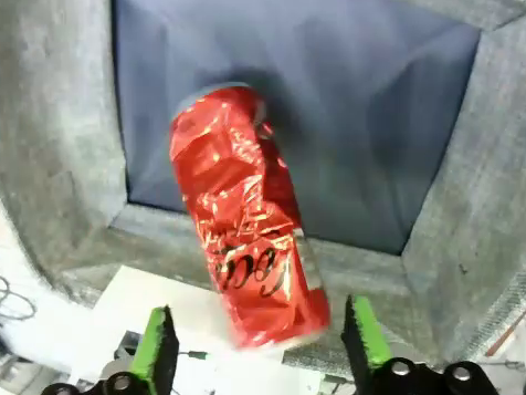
Input: What's the end-to-end length of the red can?
Output: Approximately 13.4 cm.
Input: Please check if the red can's width goes beyond 2 cm.
Output: Yes.
Input: Camera distance of the red can?
Output: Approximately 20.0 cm.
